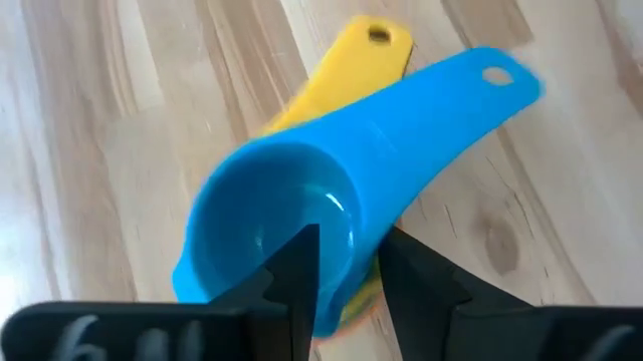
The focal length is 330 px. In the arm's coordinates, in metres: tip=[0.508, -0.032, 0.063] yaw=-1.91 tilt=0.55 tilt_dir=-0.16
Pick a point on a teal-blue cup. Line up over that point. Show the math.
Teal-blue cup: pixel (300, 201)
Where the gripper would land: (353, 239)
Offset right in the image ≈ -0.019 m
Offset up in the image ≈ 0.014 m
Image right, in the arm's axes = (cos(yaw), sin(yaw)) = (cos(-1.91), sin(-1.91)) = (-0.333, -0.943)
Image up, in the arm's axes = (-sin(yaw), cos(yaw)) = (0.943, -0.333)
Move = offset right × image right + offset up × image up = -0.019 × (-0.333, -0.943) + 0.014 × (0.943, -0.333) = (0.020, 0.013) m
New position = tip + move = (0.508, -0.032) + (0.020, 0.013) = (0.528, -0.019) m
Length of the move = √(0.020² + 0.013²) = 0.024 m
Lined up to begin with (within 0.02 m)? 0.024 ≥ 0.02, so no
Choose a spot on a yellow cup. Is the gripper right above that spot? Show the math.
Yellow cup: pixel (342, 69)
Where the gripper would land: (353, 239)
Offset right in the image ≈ -0.004 m
Offset up in the image ≈ 0.064 m
Image right, in the arm's axes = (cos(yaw), sin(yaw)) = (cos(-1.91), sin(-1.91)) = (-0.333, -0.943)
Image up, in the arm's axes = (-sin(yaw), cos(yaw)) = (0.943, -0.333)
Move = offset right × image right + offset up × image up = -0.004 × (-0.333, -0.943) + 0.064 × (0.943, -0.333) = (0.062, -0.018) m
New position = tip + move = (0.508, -0.032) + (0.062, -0.018) = (0.570, -0.050) m
Length of the move = √(0.062² + (-0.018)²) = 0.065 m
Lined up (within 0.02 m)? 0.065 ≥ 0.02, so no
